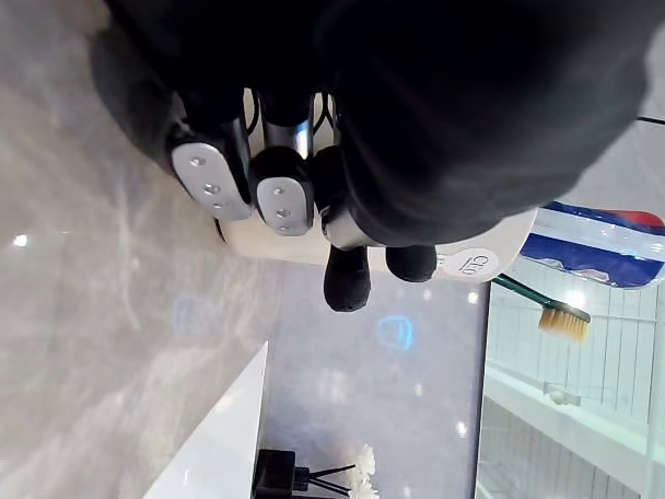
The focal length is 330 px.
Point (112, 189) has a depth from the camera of 6.3 centimeters.
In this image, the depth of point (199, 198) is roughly 10.8 centimeters.
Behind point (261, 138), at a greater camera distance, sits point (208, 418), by 2.7 centimeters.
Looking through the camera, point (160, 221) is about 8.3 centimeters away.
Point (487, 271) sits 16.3 centimeters from the camera.
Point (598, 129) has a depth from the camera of 4.8 centimeters.
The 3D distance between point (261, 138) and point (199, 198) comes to 3.5 centimeters.
